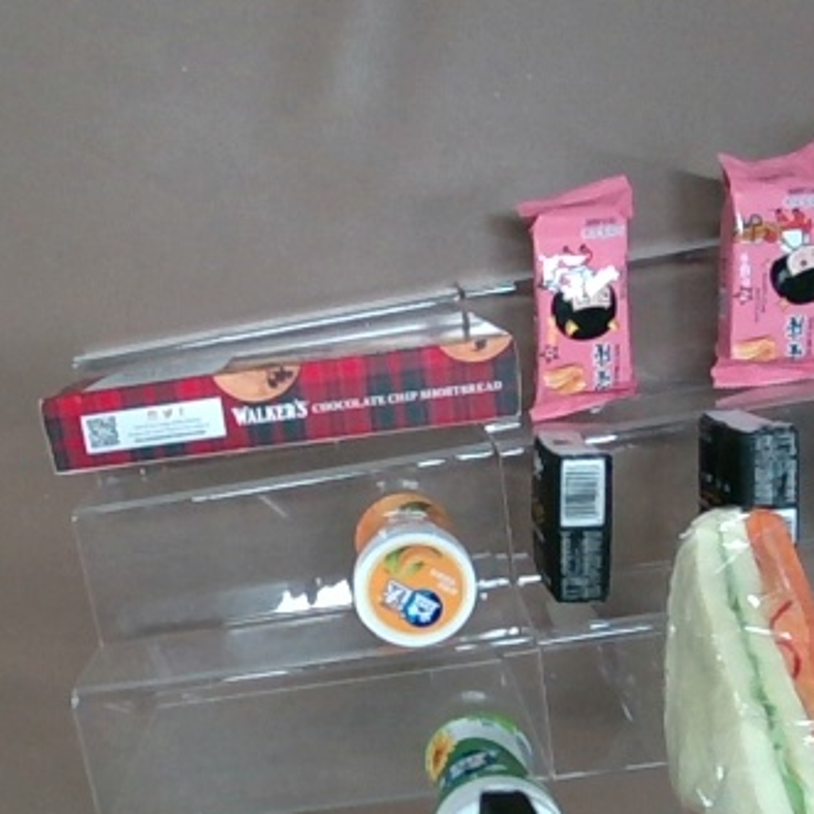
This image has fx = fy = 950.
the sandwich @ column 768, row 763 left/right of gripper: Right.
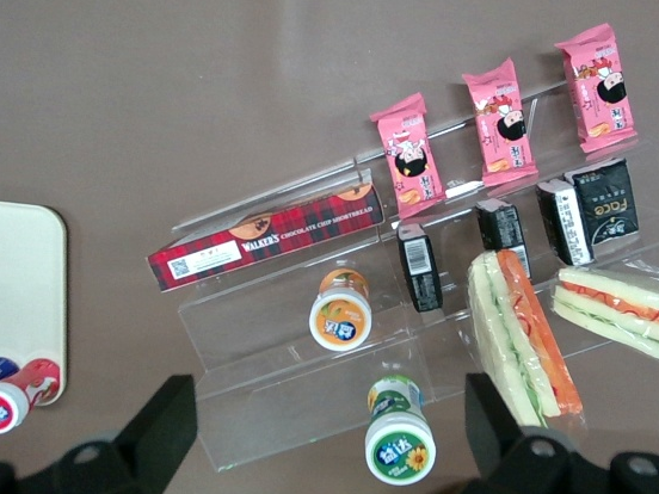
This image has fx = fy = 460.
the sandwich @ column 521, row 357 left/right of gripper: Right.
